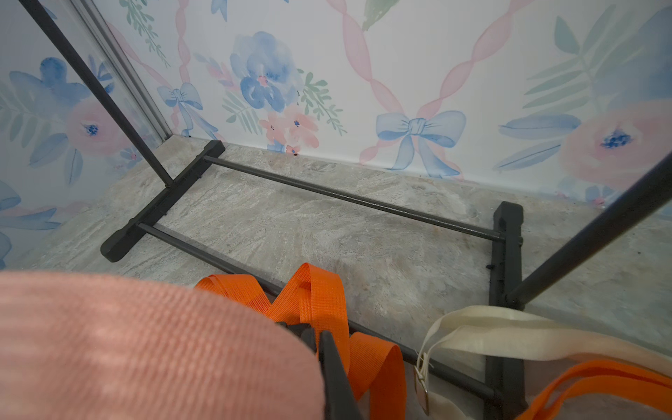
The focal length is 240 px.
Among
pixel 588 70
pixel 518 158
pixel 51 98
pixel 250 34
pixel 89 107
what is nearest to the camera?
pixel 588 70

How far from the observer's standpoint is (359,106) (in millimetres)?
430

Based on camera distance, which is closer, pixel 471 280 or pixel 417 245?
pixel 471 280

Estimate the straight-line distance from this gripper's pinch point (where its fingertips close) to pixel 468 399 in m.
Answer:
0.244

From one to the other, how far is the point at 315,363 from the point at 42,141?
73.5 centimetres

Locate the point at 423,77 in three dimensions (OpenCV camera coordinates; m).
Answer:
(0.158, -0.190, 0.361)

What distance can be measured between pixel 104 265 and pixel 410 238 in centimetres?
51.3

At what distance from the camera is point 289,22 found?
38.0 cm

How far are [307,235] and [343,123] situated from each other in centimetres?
22.3

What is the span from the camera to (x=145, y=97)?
0.618 meters

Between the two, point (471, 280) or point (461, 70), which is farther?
point (461, 70)

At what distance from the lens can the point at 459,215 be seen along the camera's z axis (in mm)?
385

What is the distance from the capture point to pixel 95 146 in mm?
570

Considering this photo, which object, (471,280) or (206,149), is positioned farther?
(206,149)

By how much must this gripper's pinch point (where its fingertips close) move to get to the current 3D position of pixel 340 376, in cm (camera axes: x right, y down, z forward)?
(0.5, -0.5, -2.6)

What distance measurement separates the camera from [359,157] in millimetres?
503

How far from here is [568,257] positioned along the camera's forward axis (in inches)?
7.65

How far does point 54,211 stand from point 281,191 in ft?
1.724

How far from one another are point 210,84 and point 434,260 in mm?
557

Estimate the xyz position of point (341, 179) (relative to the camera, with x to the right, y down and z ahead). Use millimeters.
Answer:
(41, -58, 470)

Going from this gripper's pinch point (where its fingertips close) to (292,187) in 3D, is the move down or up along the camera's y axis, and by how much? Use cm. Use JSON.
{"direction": "up", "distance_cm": 9.3}

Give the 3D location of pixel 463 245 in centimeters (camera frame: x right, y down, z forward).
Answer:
(21.3, 5.0, 34.9)

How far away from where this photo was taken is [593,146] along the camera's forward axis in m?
0.334

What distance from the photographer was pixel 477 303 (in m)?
0.297

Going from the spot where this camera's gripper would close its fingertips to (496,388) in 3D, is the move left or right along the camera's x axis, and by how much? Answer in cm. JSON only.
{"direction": "right", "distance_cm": 17.0}

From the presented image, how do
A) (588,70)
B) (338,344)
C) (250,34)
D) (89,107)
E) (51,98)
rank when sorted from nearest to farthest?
(338,344) → (588,70) → (250,34) → (51,98) → (89,107)

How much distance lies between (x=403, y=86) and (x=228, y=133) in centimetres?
43.3
